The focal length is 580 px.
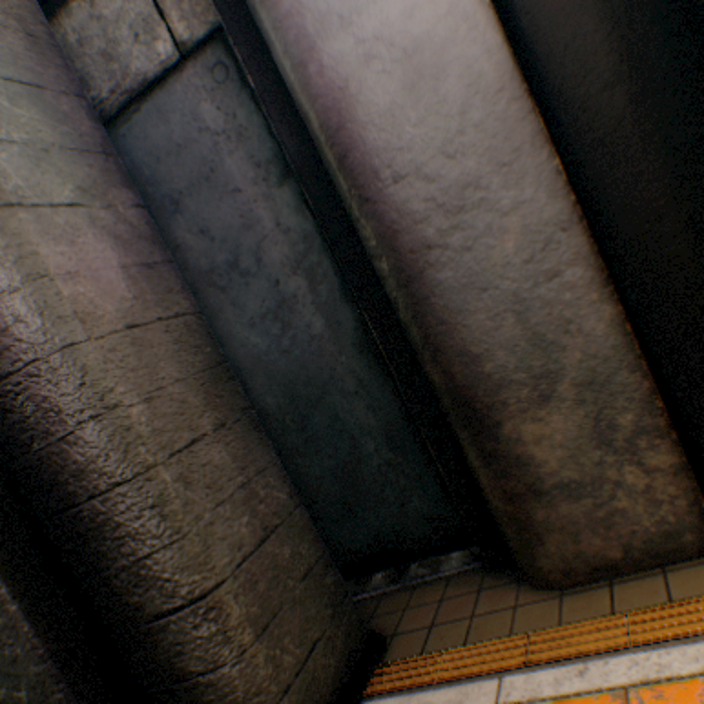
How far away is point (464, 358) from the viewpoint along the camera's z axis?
3.85m

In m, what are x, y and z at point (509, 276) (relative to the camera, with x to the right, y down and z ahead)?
(0.99, -0.46, 3.64)

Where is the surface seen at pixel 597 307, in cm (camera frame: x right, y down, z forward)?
(149, -26, 349)

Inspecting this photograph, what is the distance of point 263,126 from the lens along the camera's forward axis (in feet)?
16.3

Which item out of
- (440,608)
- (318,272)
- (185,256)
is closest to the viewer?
(440,608)

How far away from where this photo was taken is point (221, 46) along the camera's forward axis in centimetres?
495

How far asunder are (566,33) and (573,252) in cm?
131

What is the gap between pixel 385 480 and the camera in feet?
17.2

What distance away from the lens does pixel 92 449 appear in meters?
3.26

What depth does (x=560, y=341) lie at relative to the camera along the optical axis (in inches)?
142

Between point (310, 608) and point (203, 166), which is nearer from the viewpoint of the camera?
point (310, 608)

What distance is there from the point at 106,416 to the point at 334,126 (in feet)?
7.42

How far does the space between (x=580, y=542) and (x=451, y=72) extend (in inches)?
122

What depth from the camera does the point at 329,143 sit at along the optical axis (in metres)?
3.96

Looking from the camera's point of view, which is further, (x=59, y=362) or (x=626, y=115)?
(x=626, y=115)

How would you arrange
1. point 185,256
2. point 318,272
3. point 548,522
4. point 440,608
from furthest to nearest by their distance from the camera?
point 185,256
point 318,272
point 440,608
point 548,522

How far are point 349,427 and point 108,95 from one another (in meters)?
3.56

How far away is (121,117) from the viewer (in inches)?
214

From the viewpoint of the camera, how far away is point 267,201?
200 inches

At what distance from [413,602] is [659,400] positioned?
264 centimetres

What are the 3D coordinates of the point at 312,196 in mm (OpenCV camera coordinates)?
(-282, -1157, 4550)

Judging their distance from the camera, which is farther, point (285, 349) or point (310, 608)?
point (285, 349)

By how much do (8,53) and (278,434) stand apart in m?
3.40
